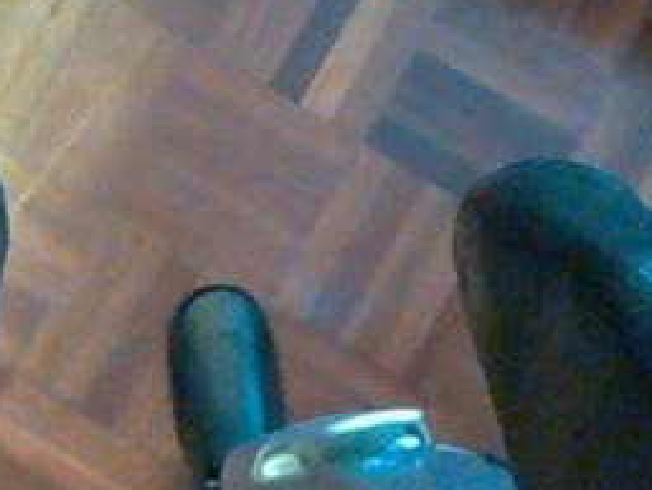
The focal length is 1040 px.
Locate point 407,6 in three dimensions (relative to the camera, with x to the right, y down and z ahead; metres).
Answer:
(0.054, -0.161, 0.698)

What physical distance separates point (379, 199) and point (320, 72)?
93mm

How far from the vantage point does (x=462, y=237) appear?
0.357 ft

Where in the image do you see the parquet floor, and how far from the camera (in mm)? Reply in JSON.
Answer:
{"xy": [178, 24], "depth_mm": 674}

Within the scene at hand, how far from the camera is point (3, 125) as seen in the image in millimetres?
655

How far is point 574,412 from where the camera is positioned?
8.5cm

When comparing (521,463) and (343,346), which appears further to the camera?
(343,346)

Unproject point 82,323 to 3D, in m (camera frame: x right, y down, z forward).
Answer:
(-0.160, 0.052, 0.666)

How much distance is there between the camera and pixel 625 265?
8.1 cm

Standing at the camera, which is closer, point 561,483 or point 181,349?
point 561,483

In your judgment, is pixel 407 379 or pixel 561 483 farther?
pixel 407 379

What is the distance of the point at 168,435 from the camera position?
2.218 ft

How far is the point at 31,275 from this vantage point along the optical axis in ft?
2.17

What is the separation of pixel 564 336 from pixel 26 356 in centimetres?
61.6

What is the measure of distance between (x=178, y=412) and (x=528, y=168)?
0.58m

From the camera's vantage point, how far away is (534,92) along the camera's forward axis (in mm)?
712

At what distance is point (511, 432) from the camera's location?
0.329ft

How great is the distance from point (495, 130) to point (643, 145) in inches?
3.92
